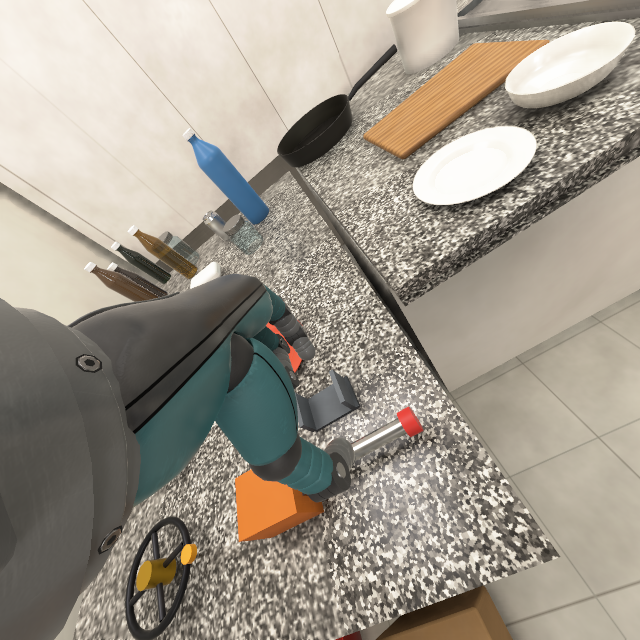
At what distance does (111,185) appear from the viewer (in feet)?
3.486

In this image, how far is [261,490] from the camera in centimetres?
38.3

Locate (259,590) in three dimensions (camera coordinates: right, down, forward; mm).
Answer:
(-87, 391, 384)

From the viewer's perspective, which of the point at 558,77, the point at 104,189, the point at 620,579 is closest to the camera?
the point at 558,77

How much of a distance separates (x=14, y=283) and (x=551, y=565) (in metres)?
1.853

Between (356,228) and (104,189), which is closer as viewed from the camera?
(356,228)

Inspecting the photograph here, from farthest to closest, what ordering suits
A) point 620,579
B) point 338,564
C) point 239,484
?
point 620,579 > point 239,484 > point 338,564

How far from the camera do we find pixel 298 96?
3.415ft

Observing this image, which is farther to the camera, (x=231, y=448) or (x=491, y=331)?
(x=491, y=331)

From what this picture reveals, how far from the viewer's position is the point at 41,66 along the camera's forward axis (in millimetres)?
816

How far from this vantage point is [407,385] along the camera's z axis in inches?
16.49

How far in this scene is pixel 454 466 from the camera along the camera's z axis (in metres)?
0.337

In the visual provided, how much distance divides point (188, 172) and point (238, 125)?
279mm

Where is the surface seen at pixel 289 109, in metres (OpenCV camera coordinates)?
(-0.122, -0.840, 1.060)

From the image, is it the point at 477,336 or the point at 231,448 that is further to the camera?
the point at 477,336

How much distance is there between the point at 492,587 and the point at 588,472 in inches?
18.20

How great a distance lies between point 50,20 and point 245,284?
1.300 m

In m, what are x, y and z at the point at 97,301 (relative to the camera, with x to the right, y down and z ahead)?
(-0.892, -0.074, 1.065)

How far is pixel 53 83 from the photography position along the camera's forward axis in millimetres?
845

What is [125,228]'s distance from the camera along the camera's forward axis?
1.180 meters

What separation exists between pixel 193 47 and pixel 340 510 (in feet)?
4.430

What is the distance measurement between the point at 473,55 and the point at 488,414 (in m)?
1.135

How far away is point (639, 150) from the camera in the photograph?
0.397 metres
